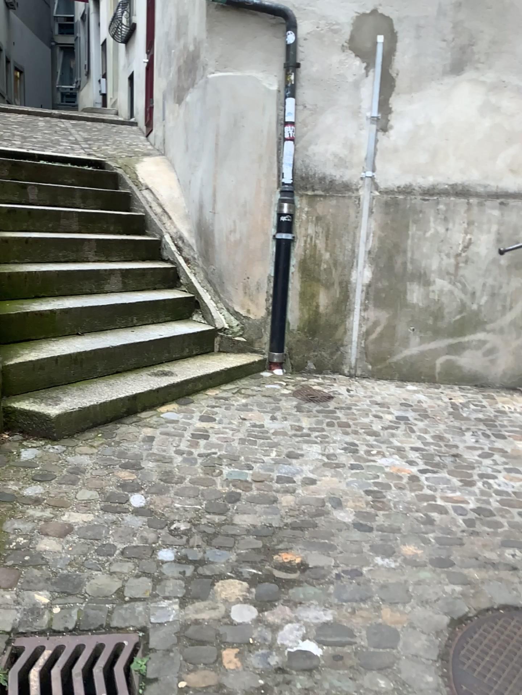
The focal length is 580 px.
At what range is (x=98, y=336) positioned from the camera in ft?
11.6

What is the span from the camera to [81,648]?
1.65m

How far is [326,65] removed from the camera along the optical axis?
394cm

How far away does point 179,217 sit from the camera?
4.88 metres

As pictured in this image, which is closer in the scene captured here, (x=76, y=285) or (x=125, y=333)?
(x=125, y=333)

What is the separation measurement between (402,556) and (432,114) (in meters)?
3.04

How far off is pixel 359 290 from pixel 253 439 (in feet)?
5.08

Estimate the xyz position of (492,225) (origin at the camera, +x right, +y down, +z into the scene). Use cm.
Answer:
(159, -78, 395)

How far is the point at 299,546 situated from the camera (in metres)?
2.14

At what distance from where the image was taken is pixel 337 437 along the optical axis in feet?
10.2

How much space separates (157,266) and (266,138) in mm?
1289

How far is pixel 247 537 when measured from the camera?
218 cm

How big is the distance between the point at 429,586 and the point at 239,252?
2.75 m

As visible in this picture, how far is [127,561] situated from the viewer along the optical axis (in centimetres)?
200

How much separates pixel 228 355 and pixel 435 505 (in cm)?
192

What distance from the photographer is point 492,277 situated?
3979 mm

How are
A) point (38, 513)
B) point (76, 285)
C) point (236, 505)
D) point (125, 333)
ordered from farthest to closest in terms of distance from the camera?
point (76, 285), point (125, 333), point (236, 505), point (38, 513)

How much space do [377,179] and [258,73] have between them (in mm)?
1104

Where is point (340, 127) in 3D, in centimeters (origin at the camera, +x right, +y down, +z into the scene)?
(55, -147, 399)

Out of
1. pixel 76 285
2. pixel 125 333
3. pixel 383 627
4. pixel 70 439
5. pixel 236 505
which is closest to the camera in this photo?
pixel 383 627

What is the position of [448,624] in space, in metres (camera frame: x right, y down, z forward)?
(0.58, 0.87, 1.77)

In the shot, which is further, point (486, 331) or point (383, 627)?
point (486, 331)
